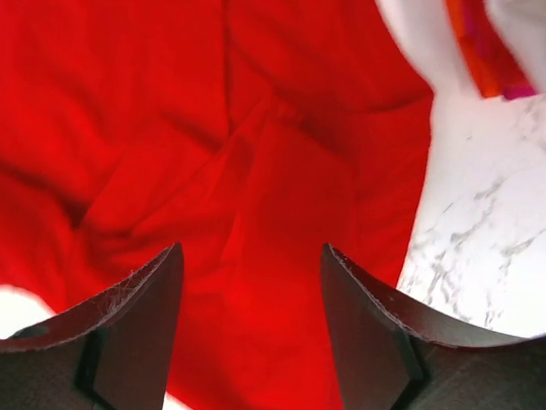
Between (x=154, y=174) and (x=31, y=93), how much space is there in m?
0.08

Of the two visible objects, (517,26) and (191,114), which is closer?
(517,26)

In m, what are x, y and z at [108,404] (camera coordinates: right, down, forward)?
(-0.031, 0.038, 0.074)

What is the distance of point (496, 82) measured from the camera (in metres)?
0.17

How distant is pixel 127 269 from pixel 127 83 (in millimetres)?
103

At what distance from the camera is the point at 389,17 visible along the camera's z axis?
0.20 meters

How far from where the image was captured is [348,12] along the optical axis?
0.20 metres

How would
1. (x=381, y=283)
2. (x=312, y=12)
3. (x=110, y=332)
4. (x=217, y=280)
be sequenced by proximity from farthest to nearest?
(x=217, y=280) > (x=312, y=12) > (x=381, y=283) > (x=110, y=332)

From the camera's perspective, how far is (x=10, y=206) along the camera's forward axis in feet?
0.73

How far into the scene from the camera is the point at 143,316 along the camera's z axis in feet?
0.32

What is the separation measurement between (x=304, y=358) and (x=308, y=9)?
7.29 inches

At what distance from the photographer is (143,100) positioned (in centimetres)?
21.1

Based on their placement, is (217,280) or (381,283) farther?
(217,280)

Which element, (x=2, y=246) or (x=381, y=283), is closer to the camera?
(x=381, y=283)

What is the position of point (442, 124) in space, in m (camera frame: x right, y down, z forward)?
(0.086, -0.041, 0.205)

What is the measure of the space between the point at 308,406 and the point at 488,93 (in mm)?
186

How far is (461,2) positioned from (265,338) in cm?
19.1

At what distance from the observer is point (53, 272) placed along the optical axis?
0.23m

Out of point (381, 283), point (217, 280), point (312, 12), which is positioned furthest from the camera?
point (217, 280)

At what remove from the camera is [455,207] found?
209 millimetres

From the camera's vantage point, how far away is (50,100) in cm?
21.3

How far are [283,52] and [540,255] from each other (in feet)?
0.56

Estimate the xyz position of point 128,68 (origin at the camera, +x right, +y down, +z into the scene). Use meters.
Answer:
(-0.078, -0.074, 0.209)
